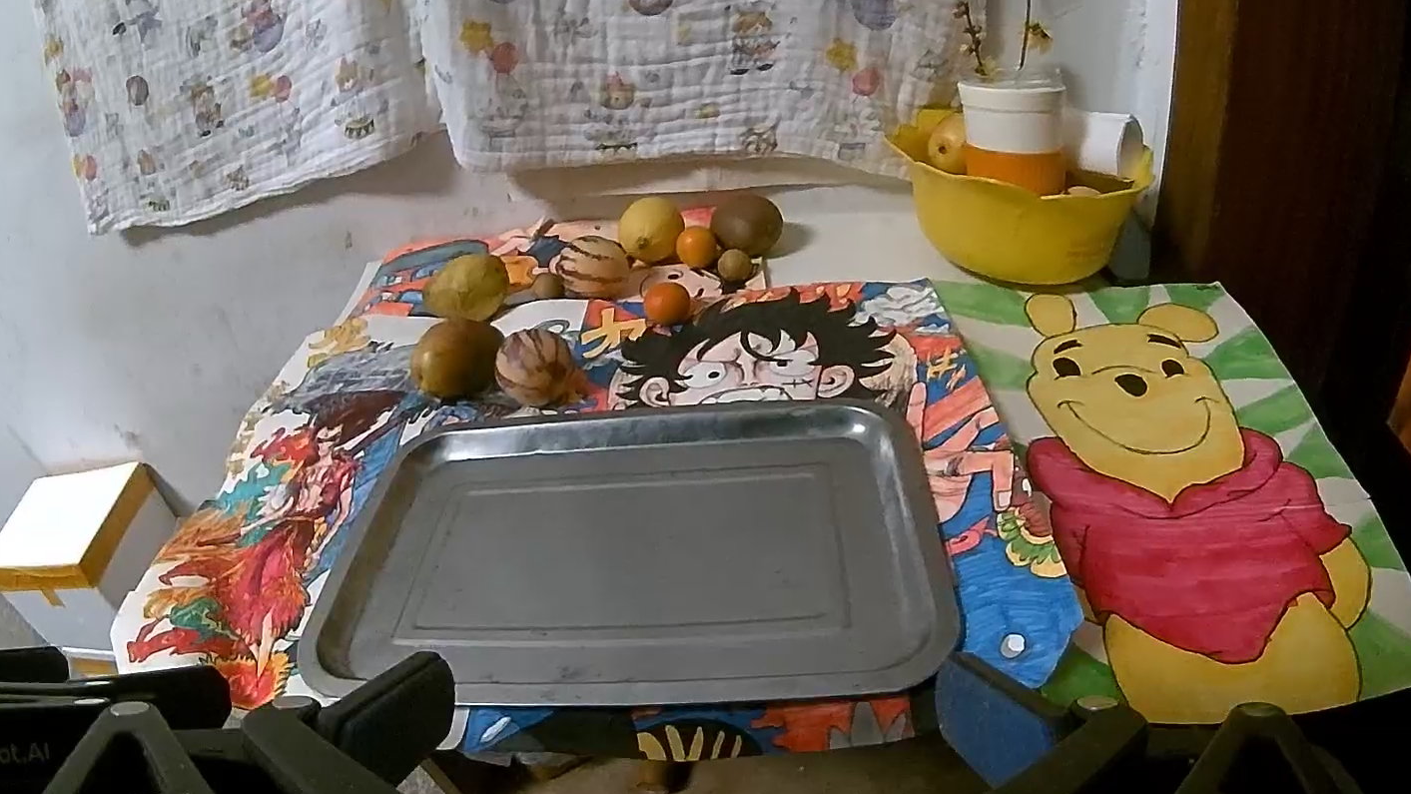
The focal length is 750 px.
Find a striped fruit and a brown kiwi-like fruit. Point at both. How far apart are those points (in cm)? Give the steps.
Striped fruit: at (594, 267), depth: about 55.8 cm
Brown kiwi-like fruit: at (749, 222), depth: about 58.7 cm
Offset in the image plane: about 13.1 cm
Depth offset = 58.7 - 55.8 = 2.9 cm
Distance = sqrt(offset in the image plane^2 + depth offset^2) = sqrt(13.1^2 + 2.9^2) = 13.4 cm
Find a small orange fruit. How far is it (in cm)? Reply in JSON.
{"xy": [694, 244], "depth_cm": 59.1}
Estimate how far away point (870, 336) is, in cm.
50.1
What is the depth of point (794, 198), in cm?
65.7
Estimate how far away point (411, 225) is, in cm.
69.6
